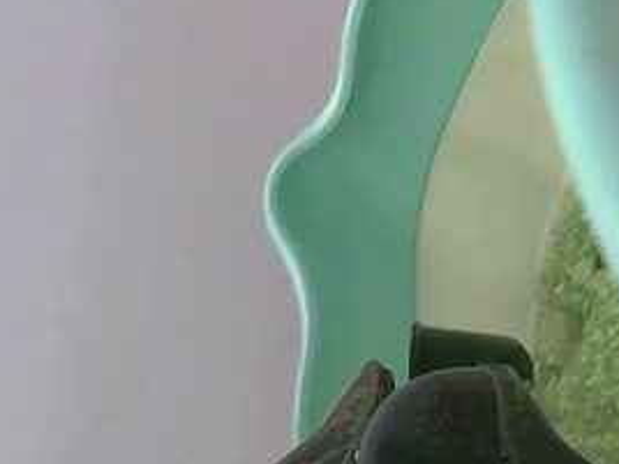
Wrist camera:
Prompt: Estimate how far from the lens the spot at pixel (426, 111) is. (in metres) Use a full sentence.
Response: The z-distance from the camera to the spot at pixel (426, 111) is 0.458 m.

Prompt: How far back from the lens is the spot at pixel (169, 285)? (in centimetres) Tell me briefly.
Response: The depth of the spot at pixel (169, 285) is 75.3 cm.

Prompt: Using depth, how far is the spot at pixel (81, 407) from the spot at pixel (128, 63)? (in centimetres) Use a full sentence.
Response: The straight-line distance between the spot at pixel (81, 407) and the spot at pixel (128, 63) is 27.5 cm.

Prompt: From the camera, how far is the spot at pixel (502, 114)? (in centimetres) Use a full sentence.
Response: The spot at pixel (502, 114) has a depth from the camera of 46.3 cm.

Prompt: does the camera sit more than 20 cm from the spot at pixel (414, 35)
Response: Yep

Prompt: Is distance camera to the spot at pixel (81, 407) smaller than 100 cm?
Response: Yep

